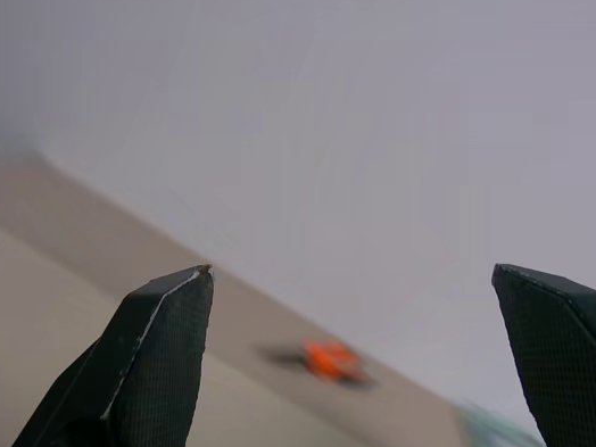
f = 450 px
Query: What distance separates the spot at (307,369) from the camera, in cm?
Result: 52.6 centimetres
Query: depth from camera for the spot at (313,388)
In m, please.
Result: 0.499 metres
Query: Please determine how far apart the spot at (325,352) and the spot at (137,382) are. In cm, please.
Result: 52.7 centimetres
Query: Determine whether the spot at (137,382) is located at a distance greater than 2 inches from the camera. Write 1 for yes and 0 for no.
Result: 1
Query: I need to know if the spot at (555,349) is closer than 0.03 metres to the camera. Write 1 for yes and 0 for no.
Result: 0
